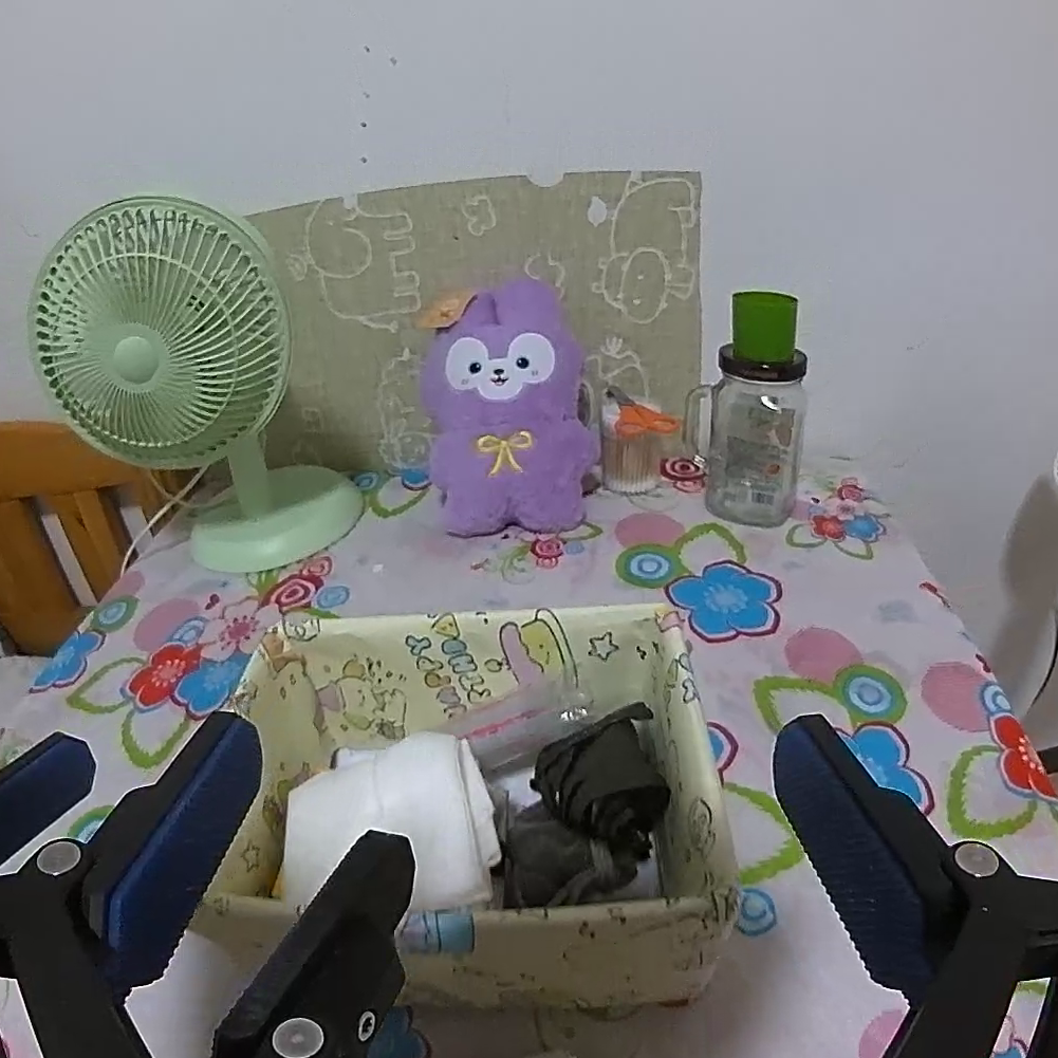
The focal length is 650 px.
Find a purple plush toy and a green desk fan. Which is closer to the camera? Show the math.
Purple plush toy: at (506, 418), depth: about 50.9 cm
Green desk fan: at (173, 375), depth: about 39.4 cm
Comparison: 39.4 < 50.9
Closer to the camera: green desk fan
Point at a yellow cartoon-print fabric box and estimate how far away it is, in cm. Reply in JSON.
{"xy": [607, 935], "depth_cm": 16.6}
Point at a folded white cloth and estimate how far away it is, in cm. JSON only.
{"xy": [406, 819], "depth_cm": 22.0}
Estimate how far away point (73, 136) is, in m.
0.477
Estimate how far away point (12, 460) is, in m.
0.656
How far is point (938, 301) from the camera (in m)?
0.530
